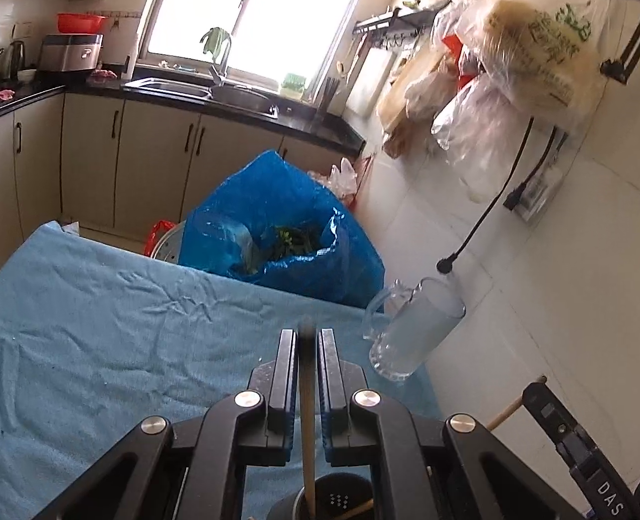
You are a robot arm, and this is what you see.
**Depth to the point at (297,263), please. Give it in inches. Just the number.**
21.3

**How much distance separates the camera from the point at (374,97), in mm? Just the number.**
1227

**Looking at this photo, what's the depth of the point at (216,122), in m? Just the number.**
1.132

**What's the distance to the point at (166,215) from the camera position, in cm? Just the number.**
134.4

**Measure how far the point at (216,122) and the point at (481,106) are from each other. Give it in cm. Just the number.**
102.5

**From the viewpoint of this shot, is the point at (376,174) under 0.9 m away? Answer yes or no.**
No.

